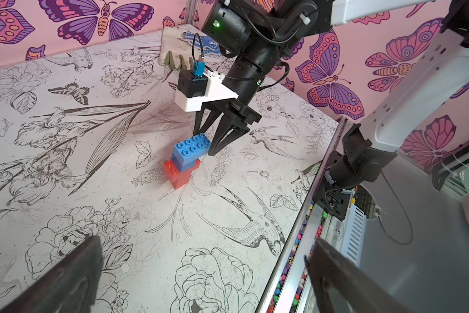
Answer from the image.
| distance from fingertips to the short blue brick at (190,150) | 26.3 centimeters |
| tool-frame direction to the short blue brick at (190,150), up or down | down |
